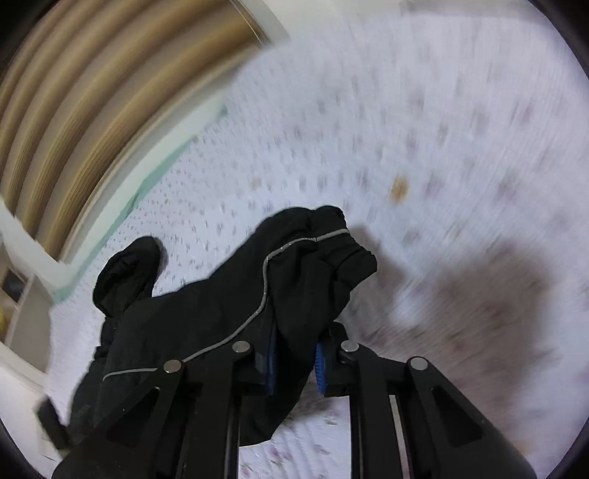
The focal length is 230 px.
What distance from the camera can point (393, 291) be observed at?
0.15m

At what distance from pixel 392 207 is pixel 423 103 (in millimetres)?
89

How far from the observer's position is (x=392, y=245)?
16.3 centimetres

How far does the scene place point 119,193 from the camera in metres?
0.71

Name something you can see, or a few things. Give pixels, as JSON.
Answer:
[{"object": "shelf", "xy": [15, 295]}, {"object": "striped wooden headboard", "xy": [92, 92]}]

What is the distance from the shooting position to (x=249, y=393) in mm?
68

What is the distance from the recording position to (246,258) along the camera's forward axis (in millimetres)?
164

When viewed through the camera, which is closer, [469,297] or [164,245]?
[469,297]

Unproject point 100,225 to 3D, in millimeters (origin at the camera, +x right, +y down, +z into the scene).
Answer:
(-874, -98, 740)

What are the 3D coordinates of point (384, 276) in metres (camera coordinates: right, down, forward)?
(0.068, 0.022, 0.160)

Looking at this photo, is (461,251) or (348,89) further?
(348,89)

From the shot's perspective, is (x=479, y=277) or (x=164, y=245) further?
(x=164, y=245)

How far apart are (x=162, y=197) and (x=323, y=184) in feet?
1.72

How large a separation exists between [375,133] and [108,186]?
0.98m

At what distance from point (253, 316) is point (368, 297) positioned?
0.283 ft

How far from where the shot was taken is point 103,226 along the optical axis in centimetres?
75.0

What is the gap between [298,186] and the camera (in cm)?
27.1

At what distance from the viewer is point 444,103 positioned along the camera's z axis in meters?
0.10
